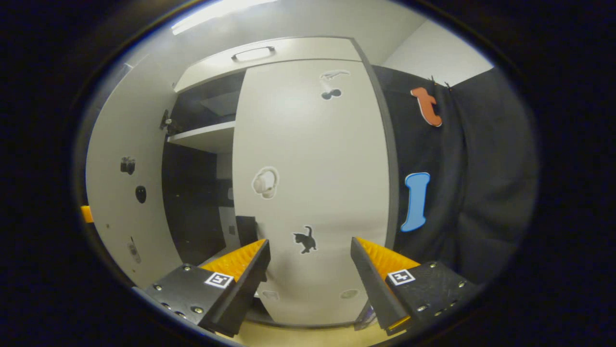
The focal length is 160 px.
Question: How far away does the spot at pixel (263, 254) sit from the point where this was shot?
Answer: About 12.3 cm from the camera.

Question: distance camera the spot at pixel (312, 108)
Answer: 23.6 cm or so.

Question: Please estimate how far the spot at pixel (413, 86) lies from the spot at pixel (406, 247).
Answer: About 98.1 cm apart.

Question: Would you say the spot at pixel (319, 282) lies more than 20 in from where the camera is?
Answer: No.

